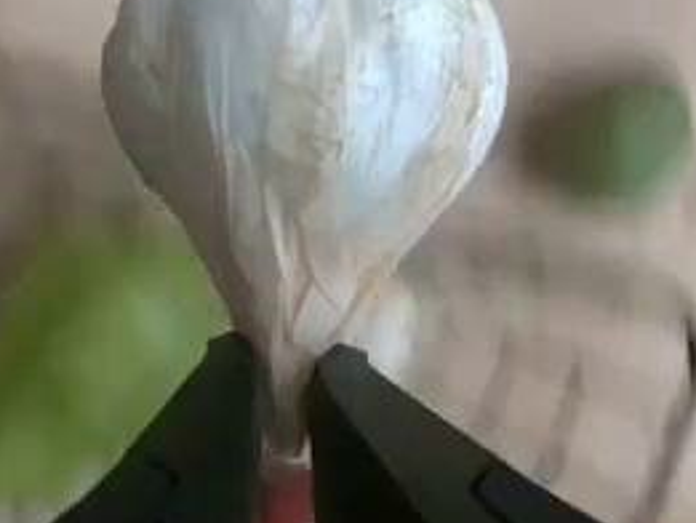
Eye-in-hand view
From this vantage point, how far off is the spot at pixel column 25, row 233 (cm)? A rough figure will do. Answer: 28 centimetres.
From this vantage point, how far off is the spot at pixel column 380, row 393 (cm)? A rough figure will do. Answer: 9 centimetres.
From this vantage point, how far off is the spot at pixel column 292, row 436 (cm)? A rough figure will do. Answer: 10 centimetres.
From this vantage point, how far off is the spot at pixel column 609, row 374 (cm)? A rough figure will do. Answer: 38 centimetres.
